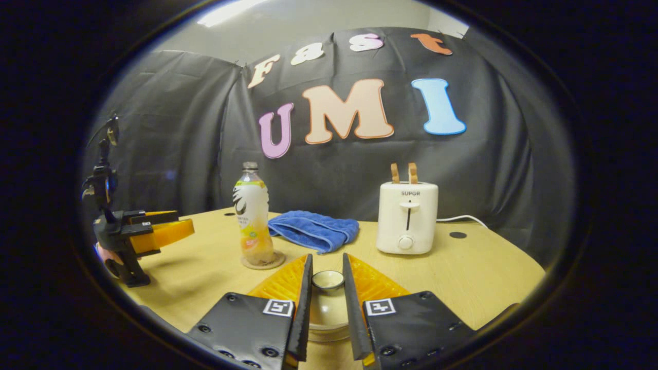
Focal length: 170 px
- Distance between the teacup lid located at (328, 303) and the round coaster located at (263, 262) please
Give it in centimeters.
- It comes to 26 cm.
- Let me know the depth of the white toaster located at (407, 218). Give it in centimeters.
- It's about 33 cm away.
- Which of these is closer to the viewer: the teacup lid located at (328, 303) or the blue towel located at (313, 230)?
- It looks like the teacup lid is nearer.
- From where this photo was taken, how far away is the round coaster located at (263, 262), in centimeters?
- 30 cm.
